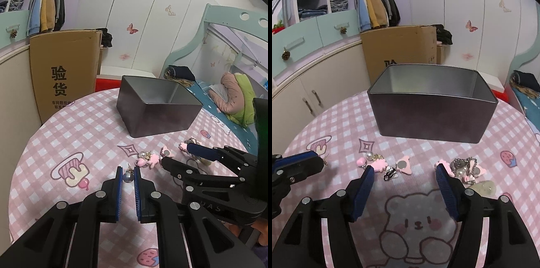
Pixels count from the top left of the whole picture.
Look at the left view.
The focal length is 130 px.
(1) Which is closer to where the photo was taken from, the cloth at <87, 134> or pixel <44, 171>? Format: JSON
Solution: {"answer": "pixel <44, 171>"}
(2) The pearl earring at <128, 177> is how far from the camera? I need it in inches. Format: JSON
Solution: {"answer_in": 4.9}
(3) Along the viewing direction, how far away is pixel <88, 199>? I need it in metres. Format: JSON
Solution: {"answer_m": 0.070}
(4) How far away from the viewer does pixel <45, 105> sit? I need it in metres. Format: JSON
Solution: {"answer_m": 0.785}
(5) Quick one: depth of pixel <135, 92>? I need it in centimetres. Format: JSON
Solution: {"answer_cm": 18.0}
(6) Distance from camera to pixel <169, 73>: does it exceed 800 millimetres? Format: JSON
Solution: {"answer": true}
